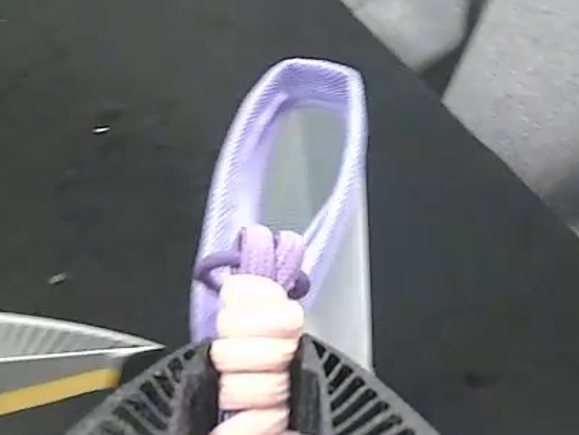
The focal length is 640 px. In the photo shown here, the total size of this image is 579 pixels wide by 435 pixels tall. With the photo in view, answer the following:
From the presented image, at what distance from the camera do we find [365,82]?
49.4 centimetres

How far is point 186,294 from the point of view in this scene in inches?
14.62

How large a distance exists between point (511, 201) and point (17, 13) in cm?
36.9

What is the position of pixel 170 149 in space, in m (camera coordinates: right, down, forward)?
(-0.077, -0.044, 0.423)

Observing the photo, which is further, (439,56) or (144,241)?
(439,56)

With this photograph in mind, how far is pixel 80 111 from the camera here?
424mm

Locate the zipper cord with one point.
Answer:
[254,300]

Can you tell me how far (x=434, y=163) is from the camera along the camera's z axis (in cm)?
46.3

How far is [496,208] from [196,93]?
0.741ft

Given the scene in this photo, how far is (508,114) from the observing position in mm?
522

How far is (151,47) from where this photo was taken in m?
0.47

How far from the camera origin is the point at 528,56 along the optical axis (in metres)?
0.50

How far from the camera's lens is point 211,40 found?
48.2 centimetres

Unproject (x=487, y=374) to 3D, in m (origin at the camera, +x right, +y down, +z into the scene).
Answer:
(0.120, 0.095, 0.381)

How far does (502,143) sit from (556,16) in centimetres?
10.4

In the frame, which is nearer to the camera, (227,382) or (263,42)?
(227,382)

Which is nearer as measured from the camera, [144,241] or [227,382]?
[227,382]

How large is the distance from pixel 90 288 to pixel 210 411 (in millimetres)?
256
